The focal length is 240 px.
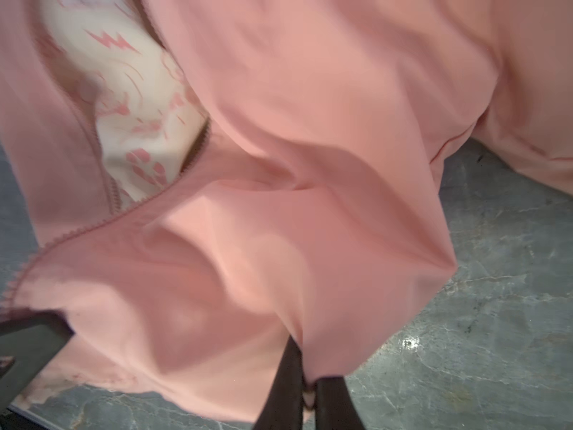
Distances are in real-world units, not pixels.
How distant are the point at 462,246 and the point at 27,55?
32.8 cm

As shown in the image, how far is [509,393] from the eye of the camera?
16.3 centimetres

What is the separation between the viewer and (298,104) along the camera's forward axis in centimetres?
12.8

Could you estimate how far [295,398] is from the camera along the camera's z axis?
6.6 cm

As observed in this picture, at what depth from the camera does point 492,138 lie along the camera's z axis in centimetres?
13.4

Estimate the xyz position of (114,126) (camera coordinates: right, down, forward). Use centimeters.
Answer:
(-13.0, -6.3, 19.4)

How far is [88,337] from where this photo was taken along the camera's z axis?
0.363 feet

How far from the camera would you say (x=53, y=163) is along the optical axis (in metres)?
0.22

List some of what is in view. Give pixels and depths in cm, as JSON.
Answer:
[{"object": "counter", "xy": [518, 297], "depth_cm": 15.5}]

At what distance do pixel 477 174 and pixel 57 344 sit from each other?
242mm

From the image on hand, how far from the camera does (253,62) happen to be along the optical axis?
5.22 inches

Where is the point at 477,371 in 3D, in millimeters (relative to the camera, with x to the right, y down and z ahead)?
(140, 107, 168)

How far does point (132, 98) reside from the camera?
0.646 ft

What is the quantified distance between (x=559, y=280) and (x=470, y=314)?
5.9cm

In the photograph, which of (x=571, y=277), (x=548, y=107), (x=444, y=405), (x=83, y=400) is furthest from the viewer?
(x=83, y=400)

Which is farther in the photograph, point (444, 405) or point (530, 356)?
point (444, 405)

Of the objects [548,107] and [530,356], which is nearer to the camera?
[548,107]

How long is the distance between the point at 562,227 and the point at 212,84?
0.24 metres
